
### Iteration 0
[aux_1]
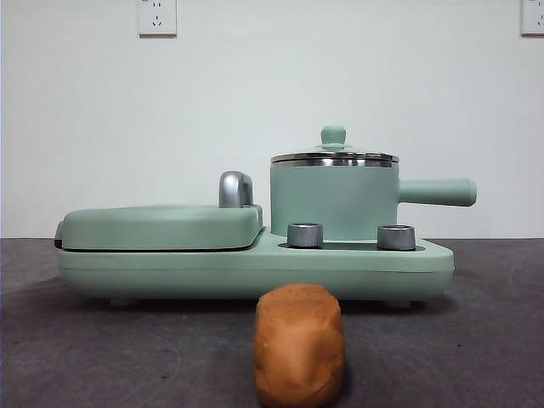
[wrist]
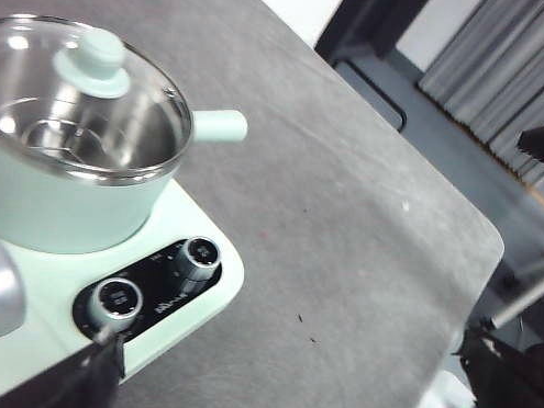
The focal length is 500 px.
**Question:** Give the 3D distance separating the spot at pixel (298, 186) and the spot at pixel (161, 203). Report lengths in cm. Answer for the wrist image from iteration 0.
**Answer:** 25.7 cm

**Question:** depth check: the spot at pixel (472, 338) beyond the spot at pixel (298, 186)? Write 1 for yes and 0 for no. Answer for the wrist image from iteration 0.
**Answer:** 0


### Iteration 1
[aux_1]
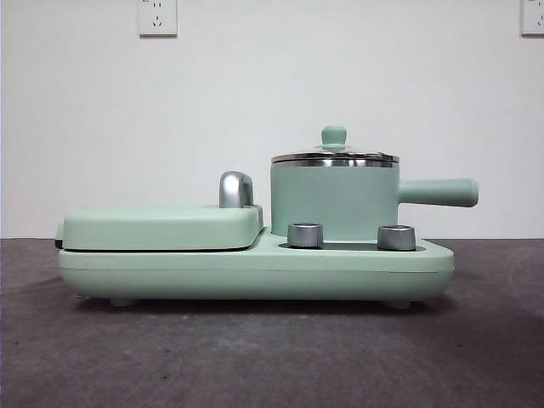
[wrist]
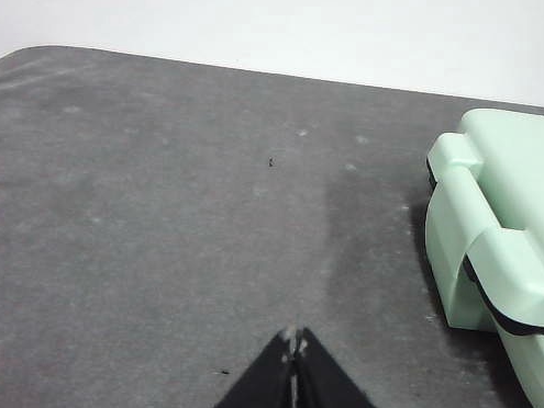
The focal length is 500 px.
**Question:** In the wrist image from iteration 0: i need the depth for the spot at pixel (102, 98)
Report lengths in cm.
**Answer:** 34.2 cm

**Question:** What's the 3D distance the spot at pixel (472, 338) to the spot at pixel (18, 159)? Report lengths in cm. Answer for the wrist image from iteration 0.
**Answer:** 28.1 cm

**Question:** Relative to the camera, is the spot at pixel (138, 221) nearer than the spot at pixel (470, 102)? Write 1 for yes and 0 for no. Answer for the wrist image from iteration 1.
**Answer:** 1

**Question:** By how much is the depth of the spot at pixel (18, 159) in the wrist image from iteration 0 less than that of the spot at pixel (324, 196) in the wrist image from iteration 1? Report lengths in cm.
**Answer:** 11.2 cm

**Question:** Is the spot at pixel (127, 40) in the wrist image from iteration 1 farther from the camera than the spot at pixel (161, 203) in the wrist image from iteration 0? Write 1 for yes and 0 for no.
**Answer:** 1

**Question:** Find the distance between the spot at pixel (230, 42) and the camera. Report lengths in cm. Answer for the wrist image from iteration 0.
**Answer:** 83.2 cm

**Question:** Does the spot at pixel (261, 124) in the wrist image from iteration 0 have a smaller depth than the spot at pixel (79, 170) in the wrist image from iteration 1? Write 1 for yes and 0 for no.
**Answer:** 0

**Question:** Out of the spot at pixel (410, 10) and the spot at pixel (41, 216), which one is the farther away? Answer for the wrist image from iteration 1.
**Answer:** The spot at pixel (410, 10)

